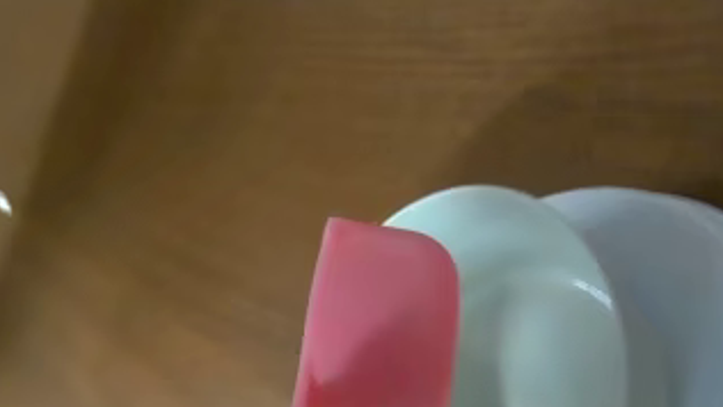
Prompt: does the camera sit more than 0.28 m from point (506, 195)
a) Yes
b) No
Response: b) No

Prompt: Point (195, 69) is it farther from camera than point (712, 108)?
a) No
b) Yes
Response: b) Yes

Prompt: Which of point (92, 330) and point (630, 28) is at the front, depth-wise?
a) point (630, 28)
b) point (92, 330)
Response: a) point (630, 28)

Prompt: What's the camera depth reading for point (44, 10)?
a) 0.542 m
b) 0.878 m
Response: b) 0.878 m

Prompt: Camera distance of point (664, 232)?
a) 0.224 m
b) 0.124 m
Response: a) 0.224 m

